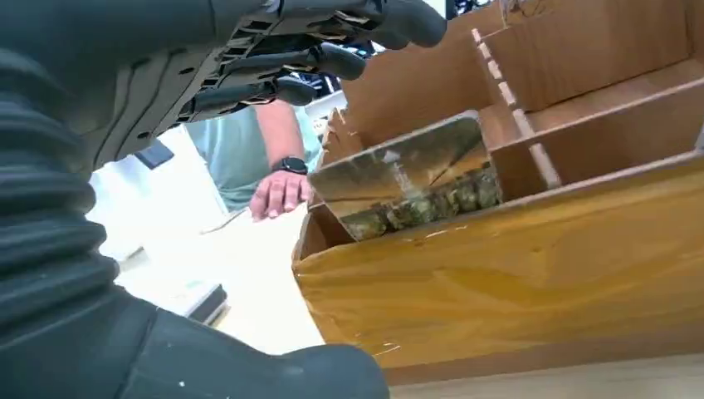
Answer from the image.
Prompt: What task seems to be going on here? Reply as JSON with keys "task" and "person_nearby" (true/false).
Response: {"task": "robot hand placing or picking a flat item at a compartment box", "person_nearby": true}

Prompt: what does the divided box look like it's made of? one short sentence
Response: It looks like brown cardboard, with shiny tape along the front.

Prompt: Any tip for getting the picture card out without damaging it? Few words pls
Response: Grip the top edge, lift gently

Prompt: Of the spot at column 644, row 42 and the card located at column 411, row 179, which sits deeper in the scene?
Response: The spot at column 644, row 42

